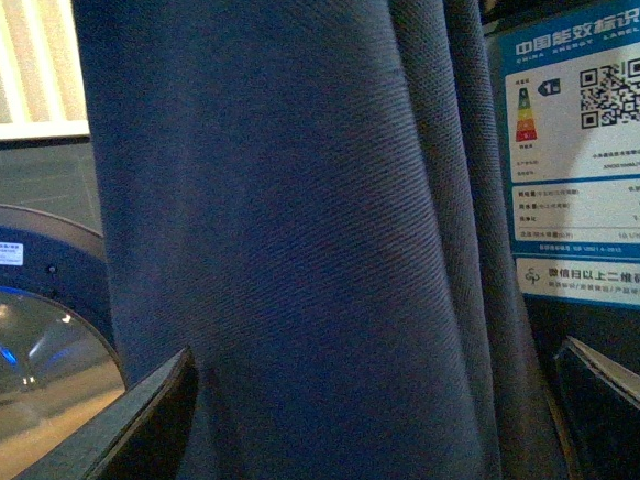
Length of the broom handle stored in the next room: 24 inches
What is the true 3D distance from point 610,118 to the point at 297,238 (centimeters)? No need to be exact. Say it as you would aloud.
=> Seventeen centimetres
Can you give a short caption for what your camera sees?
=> A dark blue cloth hangs in front of dark appliances, one bearing a Chinese energy label.
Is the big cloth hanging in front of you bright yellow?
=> No, it's dark blue.
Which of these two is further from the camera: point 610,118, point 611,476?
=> Point 610,118
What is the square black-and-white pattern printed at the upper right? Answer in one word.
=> Barcode
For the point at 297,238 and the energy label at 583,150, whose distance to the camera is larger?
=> The energy label
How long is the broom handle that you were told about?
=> 24 inches
